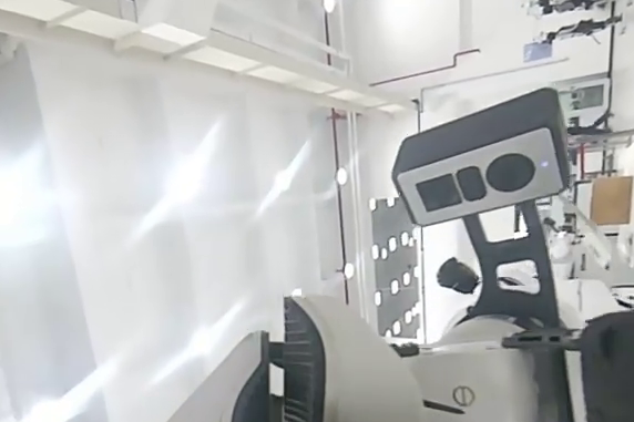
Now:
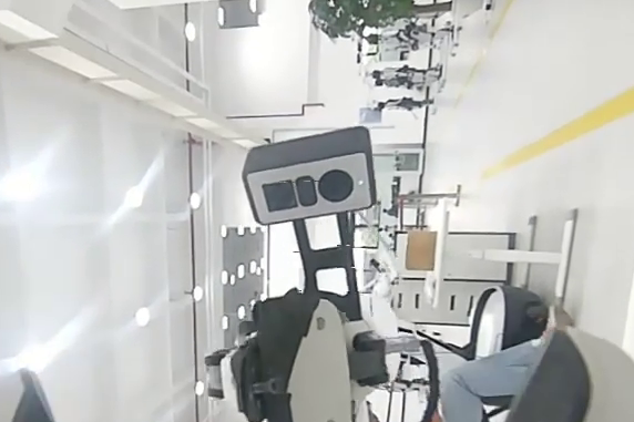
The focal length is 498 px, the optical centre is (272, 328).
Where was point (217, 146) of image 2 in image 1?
[362, 117]
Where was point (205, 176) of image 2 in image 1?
[351, 151]
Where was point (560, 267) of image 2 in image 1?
out of view
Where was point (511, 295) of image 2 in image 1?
out of view
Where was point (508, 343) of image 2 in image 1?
out of view
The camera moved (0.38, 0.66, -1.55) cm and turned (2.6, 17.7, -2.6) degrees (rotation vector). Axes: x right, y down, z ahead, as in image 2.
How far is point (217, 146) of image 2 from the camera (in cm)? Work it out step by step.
In image 1: (362, 117)
Lens distortion: small
Corrected for the turn = (362, 117) rotated by (-2.6, -17.7, 2.6) degrees = (215, 146)
Parallax in x = 215 - 217 = -2 px, too small to triangulate
Depth by eye: about 771.6 cm
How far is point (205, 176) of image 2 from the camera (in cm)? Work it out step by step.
In image 1: (351, 151)
Lens distortion: small
Corrected for the turn = (351, 151) rotated by (-2.6, -17.7, 2.6) degrees = (203, 177)
Parallax in x = 203 - 205 = -2 px, too small to triangulate
Depth by eye: about 778.2 cm
